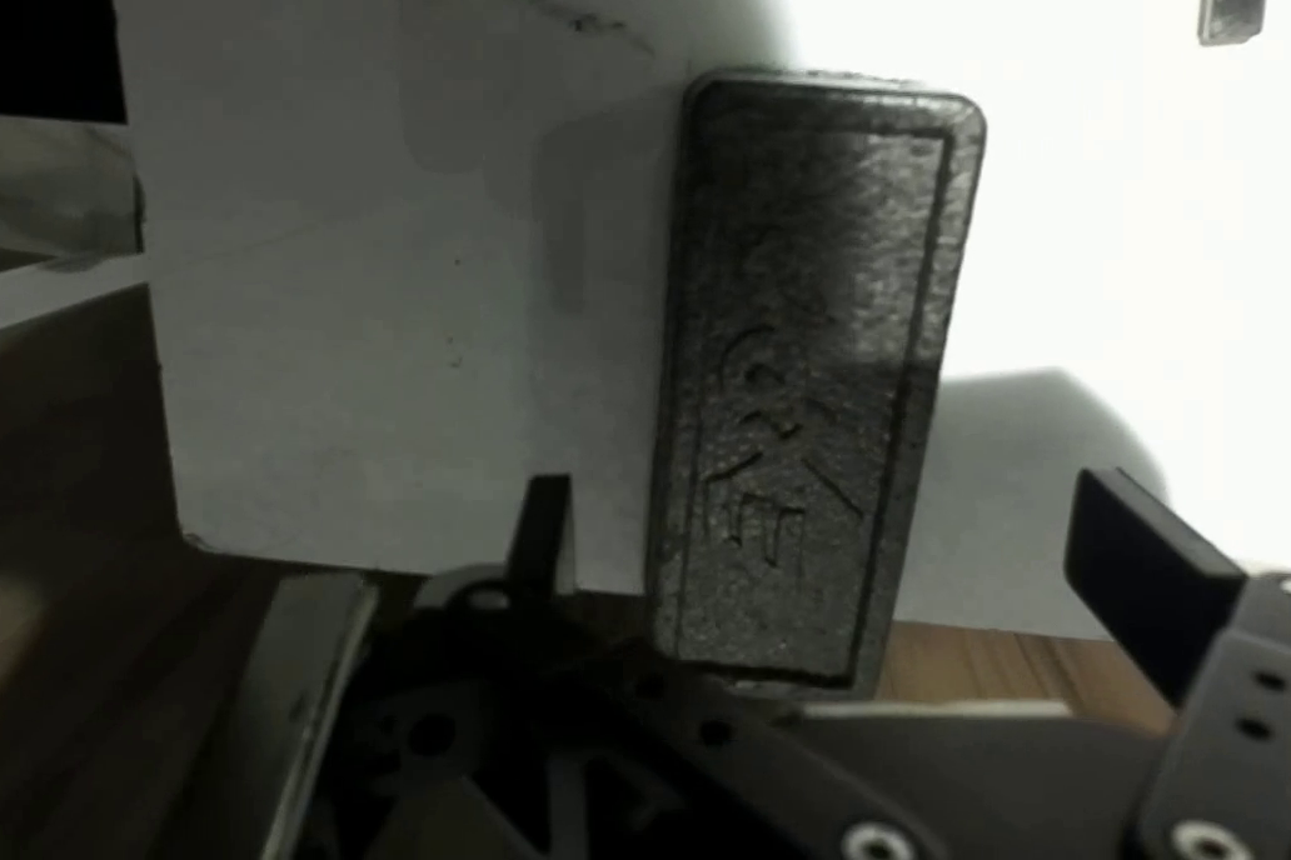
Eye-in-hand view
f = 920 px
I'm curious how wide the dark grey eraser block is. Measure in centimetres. 5.5
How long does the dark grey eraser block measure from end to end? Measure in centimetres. 12.7
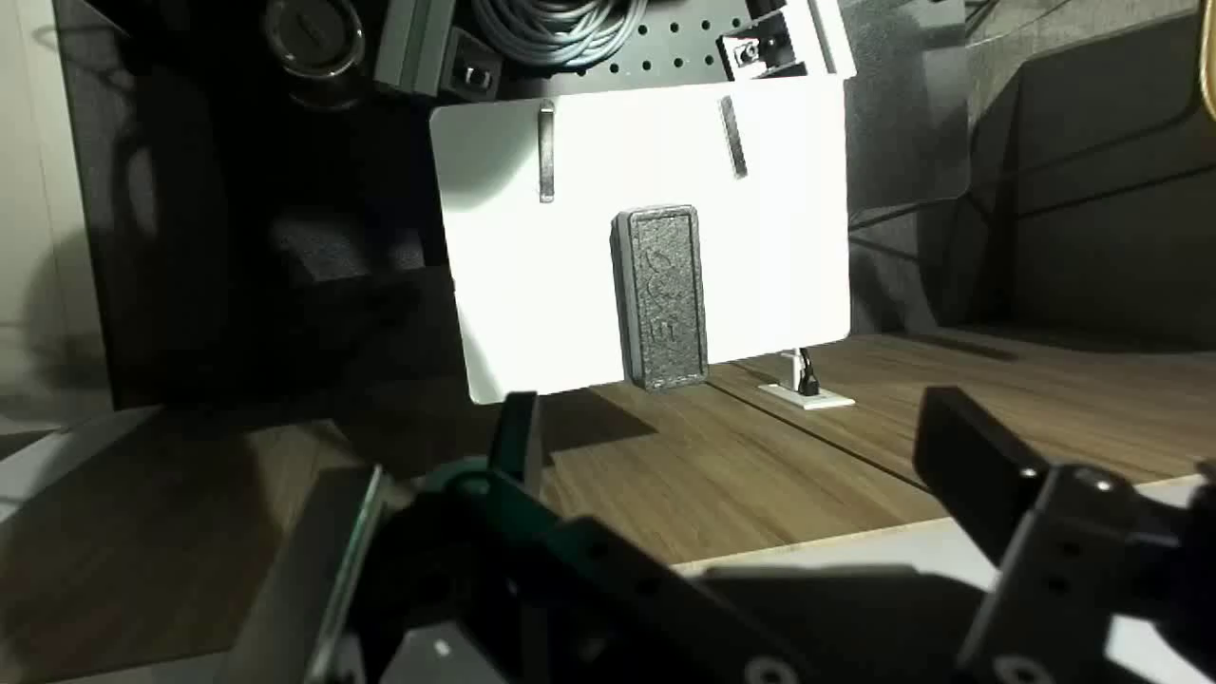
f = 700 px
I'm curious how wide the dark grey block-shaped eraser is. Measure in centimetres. 6.1
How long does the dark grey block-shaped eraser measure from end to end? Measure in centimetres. 12.7
